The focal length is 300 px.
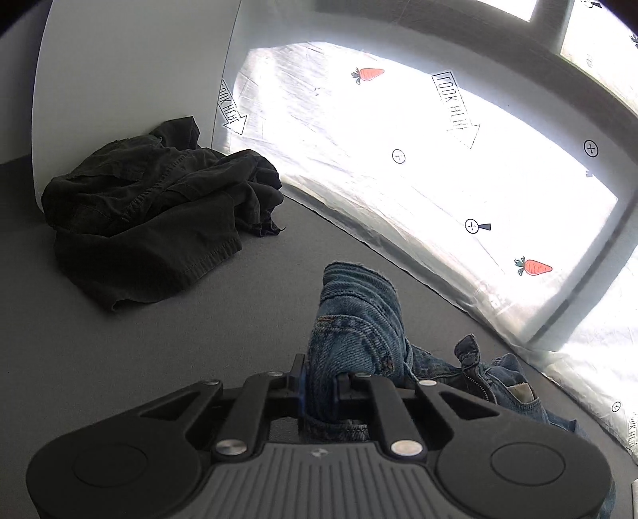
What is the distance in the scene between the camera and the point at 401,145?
50.5cm

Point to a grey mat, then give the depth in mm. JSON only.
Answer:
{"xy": [120, 359], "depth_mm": 249}

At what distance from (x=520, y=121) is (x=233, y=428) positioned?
548 millimetres

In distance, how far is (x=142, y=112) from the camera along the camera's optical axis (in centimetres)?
39.4

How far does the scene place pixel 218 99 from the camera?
517mm

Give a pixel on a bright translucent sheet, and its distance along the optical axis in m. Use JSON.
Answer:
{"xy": [399, 120], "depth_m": 0.480}

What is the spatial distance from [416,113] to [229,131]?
1.393 feet

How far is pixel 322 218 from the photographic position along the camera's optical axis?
2.008 ft

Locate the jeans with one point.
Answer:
[359,319]

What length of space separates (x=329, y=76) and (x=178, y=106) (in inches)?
12.22

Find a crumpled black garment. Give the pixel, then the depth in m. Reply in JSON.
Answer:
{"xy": [152, 224], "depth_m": 0.316}

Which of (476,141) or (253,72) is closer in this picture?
(476,141)

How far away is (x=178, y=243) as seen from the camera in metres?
0.343

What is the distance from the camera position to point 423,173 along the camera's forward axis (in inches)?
19.94

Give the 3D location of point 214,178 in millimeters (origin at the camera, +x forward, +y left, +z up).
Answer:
(386, 148, 160)

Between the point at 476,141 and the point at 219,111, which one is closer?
the point at 476,141

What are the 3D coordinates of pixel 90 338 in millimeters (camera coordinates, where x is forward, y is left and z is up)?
(249, 243, -51)

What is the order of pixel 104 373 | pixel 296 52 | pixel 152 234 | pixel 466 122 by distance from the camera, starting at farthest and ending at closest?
1. pixel 296 52
2. pixel 466 122
3. pixel 152 234
4. pixel 104 373

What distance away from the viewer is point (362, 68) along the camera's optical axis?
18.11 inches

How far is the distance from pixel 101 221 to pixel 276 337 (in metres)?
0.268

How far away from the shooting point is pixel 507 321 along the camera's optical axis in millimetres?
500
